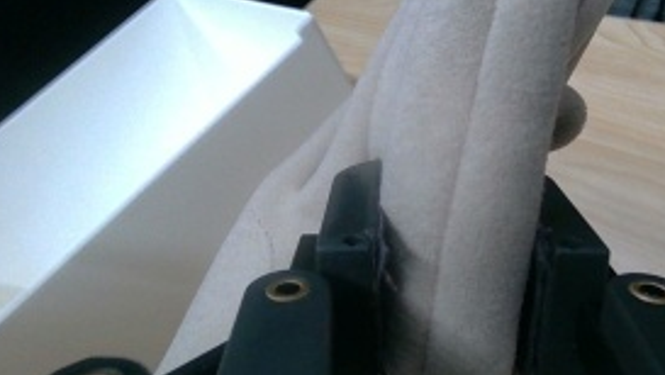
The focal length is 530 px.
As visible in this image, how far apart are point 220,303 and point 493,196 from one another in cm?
14.1

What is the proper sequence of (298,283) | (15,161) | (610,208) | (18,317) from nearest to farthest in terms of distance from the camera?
(298,283)
(18,317)
(610,208)
(15,161)

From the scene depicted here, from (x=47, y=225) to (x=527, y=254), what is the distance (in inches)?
17.73

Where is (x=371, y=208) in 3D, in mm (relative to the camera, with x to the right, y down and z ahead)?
(7, 3, 86)

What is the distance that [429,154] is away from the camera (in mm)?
83

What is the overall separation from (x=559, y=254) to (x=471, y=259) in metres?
0.013

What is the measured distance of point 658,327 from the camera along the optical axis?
0.059 meters

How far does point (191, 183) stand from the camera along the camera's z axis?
0.280 meters

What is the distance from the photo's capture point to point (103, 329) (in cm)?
28.3

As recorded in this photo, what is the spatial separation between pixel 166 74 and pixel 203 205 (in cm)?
21.6

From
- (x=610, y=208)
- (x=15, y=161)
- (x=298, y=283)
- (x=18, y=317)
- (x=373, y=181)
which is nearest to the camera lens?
(x=298, y=283)

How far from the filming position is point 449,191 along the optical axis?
0.081 m

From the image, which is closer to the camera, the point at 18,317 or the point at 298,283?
the point at 298,283

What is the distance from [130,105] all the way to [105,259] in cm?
22.0

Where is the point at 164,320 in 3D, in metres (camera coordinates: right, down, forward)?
(-0.091, 0.073, 0.302)

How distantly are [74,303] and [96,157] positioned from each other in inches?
8.38

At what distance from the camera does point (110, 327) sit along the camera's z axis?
0.935 feet

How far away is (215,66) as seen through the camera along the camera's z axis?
483 mm

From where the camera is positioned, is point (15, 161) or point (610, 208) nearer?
point (610, 208)

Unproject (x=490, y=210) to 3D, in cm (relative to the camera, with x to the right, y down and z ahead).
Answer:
(2.4, 0.3, 7.7)

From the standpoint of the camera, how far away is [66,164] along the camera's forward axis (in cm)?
44.3

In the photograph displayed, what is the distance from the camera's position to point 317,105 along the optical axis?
30.8cm

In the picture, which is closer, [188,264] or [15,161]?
[188,264]
